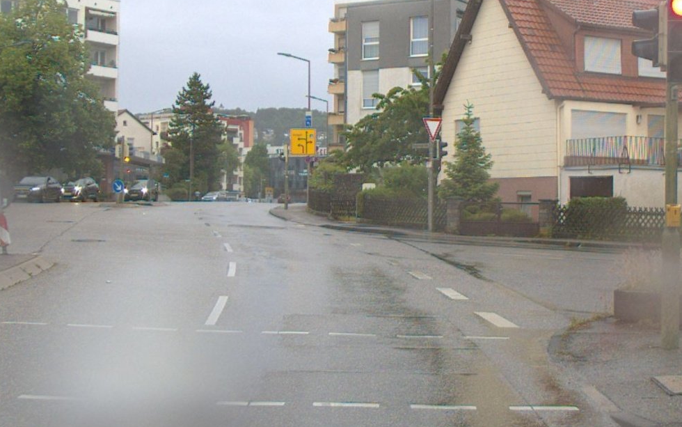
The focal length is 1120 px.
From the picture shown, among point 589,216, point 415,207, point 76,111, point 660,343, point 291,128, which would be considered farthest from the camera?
point 76,111

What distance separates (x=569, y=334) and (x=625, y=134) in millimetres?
28452

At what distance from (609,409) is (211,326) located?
18.4ft

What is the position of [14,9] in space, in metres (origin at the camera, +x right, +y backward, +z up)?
(-22.78, -79.53, 13.62)

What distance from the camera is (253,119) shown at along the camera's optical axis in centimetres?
6692

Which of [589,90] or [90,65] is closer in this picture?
[589,90]

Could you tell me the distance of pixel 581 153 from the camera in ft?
123

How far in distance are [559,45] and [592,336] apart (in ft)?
95.0

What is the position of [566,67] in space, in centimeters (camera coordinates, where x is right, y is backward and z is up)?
(775, -3808, 477)

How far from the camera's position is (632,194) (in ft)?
113

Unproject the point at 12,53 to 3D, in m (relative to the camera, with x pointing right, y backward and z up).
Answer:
(-21.44, -74.44, 9.97)

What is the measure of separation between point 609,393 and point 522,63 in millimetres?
31535

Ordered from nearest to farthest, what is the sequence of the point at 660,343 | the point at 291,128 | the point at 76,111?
1. the point at 660,343
2. the point at 291,128
3. the point at 76,111

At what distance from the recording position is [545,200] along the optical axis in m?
33.5

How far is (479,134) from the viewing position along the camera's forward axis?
37116mm

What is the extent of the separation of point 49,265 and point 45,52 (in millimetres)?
60468

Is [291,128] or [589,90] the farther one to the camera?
[291,128]

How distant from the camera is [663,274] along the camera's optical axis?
1180 centimetres

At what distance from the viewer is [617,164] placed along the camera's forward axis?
34755 millimetres

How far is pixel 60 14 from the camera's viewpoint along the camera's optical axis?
78.6 metres

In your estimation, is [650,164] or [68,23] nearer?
[650,164]

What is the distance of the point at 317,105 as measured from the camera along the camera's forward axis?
67035 millimetres

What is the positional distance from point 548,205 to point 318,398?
26031mm
